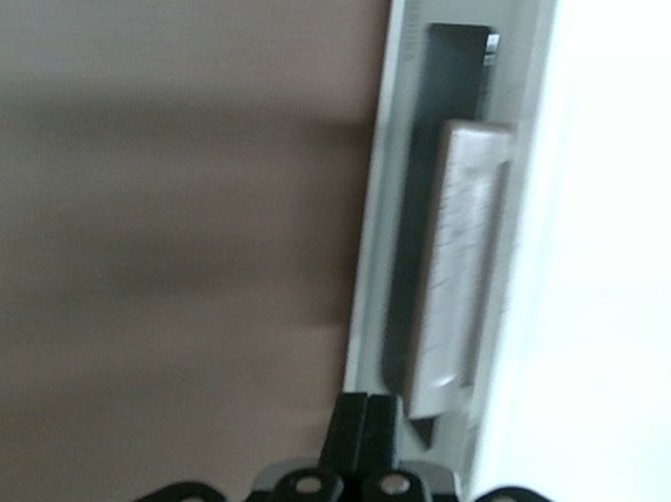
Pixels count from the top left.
length (the handle) - 13.5 cm
required jaw opening for the handle - 3.1 cm
which farther the handle or the door - The door
